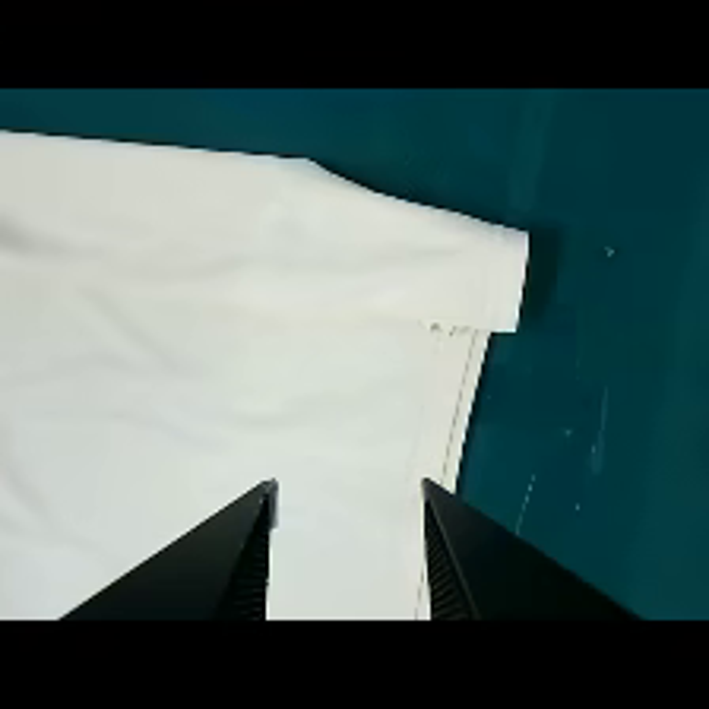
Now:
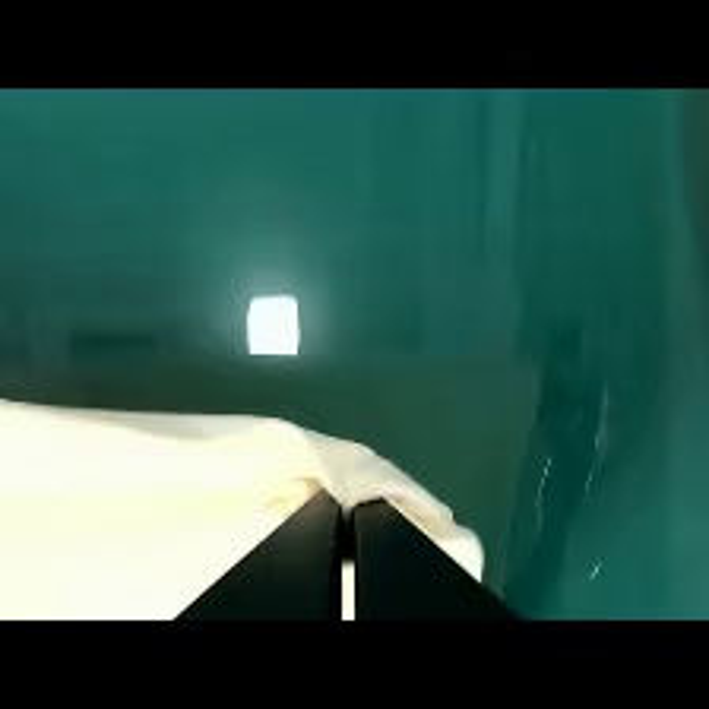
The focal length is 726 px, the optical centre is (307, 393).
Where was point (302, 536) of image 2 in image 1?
on the gripper
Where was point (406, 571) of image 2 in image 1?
on the gripper
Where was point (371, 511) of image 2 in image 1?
on the gripper
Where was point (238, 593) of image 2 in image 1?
on the gripper
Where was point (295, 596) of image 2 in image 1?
on the gripper
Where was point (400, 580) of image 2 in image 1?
on the gripper
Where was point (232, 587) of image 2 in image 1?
on the gripper
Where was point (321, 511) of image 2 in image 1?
on the gripper
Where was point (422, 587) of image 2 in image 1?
on the gripper
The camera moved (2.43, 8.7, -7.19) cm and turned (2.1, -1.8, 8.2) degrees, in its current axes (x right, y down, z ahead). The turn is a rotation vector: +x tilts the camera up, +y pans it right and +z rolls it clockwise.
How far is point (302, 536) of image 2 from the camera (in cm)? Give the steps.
Same point in image 1: it moves with the camera, so can't triangulate
Depth ≈ 13.3 cm
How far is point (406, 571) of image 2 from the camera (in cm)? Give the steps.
Same point in image 1: it moves with the camera, so can't triangulate
Depth ≈ 11.7 cm
